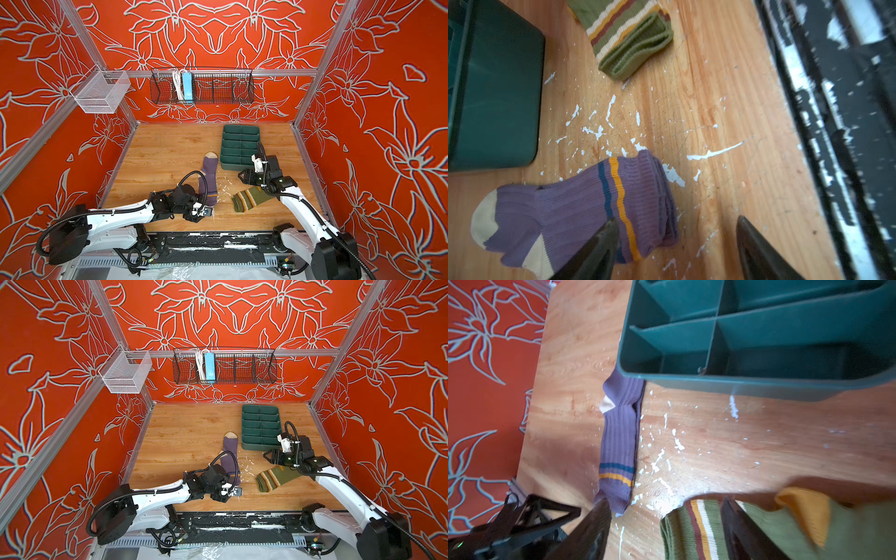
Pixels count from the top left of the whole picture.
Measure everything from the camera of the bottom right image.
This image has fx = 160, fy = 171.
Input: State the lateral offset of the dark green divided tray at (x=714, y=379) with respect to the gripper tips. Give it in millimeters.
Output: right by 41 millimeters
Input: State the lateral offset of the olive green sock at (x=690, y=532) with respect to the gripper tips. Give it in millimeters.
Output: right by 31 millimeters
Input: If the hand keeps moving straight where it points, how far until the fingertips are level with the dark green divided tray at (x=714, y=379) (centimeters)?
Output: roughly 6.6 centimeters
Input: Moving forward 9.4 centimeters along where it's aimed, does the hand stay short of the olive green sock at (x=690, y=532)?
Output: no
